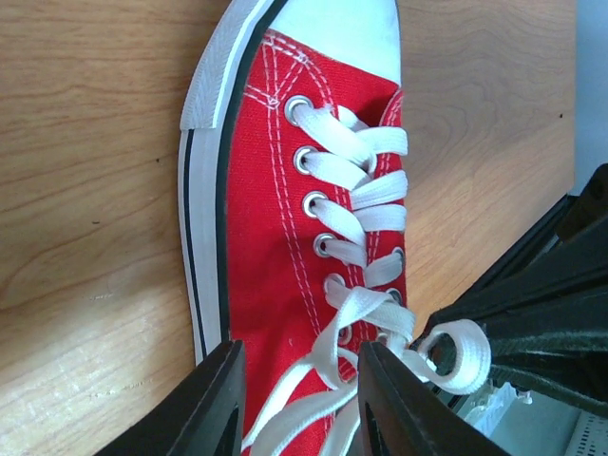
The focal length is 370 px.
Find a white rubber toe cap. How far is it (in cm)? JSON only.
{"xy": [355, 32], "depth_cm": 13.0}
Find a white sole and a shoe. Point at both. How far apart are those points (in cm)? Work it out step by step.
White sole: pixel (212, 87), depth: about 11.8 cm
Shoe: pixel (294, 142), depth: about 12.7 cm
Difference in the image plane: about 3.1 cm
Depth difference = 12.7 - 11.8 = 0.9 cm
Distance = sqrt(difference in the image plane^2 + depth difference^2) = sqrt(3.1^2 + 0.9^2) = 3.2 cm
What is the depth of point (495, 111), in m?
0.329
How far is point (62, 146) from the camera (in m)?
0.110
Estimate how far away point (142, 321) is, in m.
0.130
